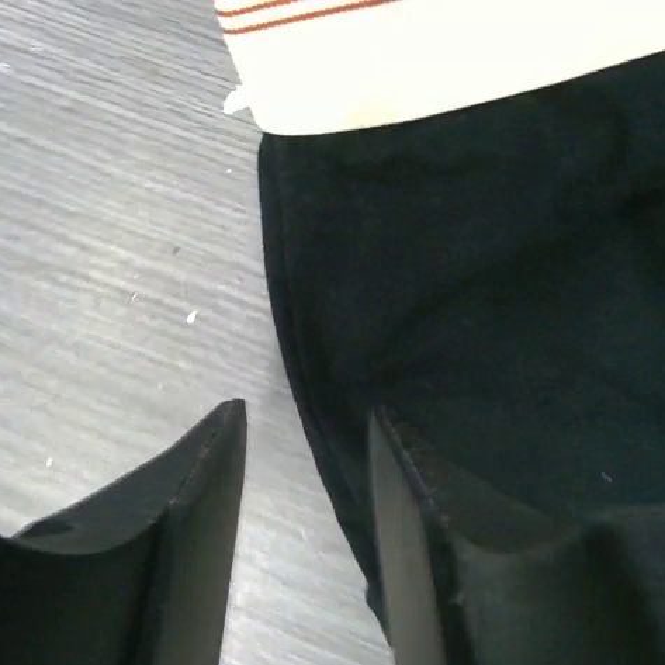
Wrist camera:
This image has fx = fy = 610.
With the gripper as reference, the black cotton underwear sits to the right.
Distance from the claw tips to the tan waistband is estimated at 0.09 m.
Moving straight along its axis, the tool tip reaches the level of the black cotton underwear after 0.03 m.
